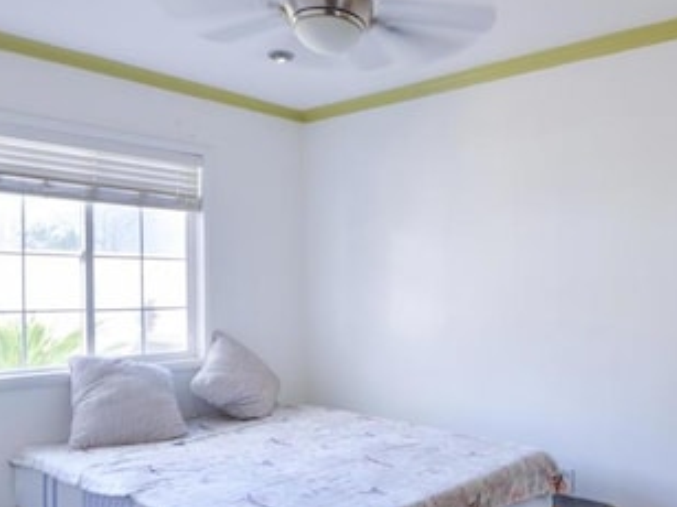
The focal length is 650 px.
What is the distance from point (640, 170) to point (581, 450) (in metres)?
1.45

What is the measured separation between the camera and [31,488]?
3379 mm

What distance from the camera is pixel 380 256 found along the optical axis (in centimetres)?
427

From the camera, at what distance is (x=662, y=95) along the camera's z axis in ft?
9.54

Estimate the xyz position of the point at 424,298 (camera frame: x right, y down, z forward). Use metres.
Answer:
(0.54, 0.28, 3.98)

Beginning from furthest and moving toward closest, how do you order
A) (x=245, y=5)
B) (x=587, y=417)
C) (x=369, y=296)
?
(x=369, y=296) > (x=587, y=417) > (x=245, y=5)

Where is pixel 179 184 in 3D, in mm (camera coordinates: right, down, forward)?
(-907, -402, 4258)

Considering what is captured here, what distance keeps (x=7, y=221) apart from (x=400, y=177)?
2080 mm

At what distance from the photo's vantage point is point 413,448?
122 inches

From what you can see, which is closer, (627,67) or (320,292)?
(627,67)

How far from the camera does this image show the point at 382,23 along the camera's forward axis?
254 centimetres

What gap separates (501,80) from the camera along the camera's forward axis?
11.7 ft

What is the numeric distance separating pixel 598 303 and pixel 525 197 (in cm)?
72

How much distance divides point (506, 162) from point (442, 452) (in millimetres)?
1618

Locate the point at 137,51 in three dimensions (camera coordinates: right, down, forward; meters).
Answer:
(-0.99, -1.03, 3.78)

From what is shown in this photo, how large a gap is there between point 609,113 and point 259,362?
2.53 meters

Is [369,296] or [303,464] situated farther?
[369,296]

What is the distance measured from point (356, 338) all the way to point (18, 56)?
2.36 metres

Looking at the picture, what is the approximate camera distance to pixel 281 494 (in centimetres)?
254

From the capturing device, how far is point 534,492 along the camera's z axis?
285cm

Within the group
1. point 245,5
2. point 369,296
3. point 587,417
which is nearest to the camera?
point 245,5

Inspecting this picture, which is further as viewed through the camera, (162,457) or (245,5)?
(162,457)

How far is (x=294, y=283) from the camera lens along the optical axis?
4775mm
